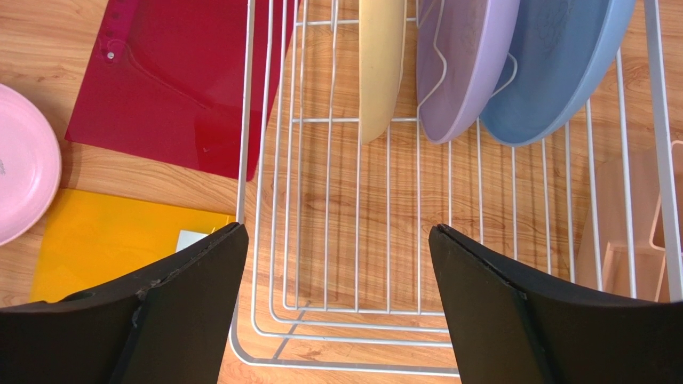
Prompt: Is a light blue plate visible? Reply YES or NO.
Response: YES

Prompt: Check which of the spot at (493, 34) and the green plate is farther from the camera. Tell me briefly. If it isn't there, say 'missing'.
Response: missing

